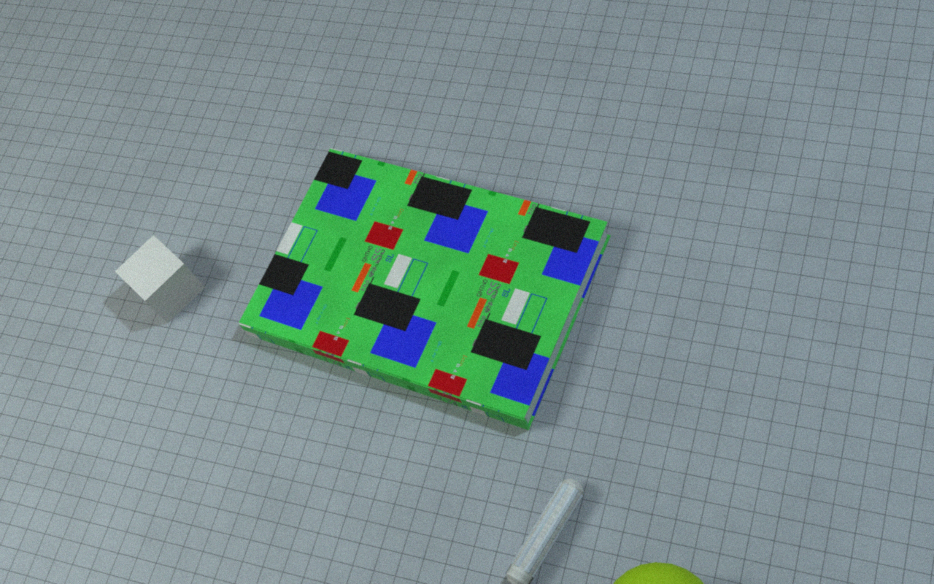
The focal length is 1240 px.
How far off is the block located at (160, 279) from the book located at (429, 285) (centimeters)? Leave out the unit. 19.5
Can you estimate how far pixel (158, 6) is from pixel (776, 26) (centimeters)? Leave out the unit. 51.4
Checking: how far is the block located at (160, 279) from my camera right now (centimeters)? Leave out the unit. 88.3
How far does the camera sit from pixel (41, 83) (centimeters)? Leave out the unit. 104.6
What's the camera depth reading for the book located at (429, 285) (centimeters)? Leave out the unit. 85.3
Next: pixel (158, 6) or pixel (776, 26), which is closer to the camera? pixel (776, 26)
